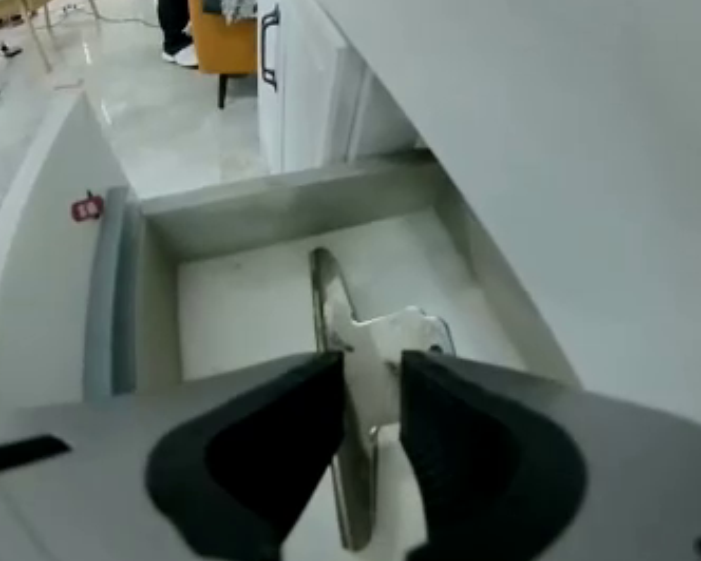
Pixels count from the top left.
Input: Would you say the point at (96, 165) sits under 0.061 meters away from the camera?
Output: Nope
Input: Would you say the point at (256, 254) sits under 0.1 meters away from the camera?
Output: Nope
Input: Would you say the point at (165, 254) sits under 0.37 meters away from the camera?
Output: Yep
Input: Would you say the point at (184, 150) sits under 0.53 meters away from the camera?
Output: Nope
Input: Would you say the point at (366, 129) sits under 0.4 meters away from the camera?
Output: Yep
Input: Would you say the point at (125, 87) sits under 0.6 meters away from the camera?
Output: Nope
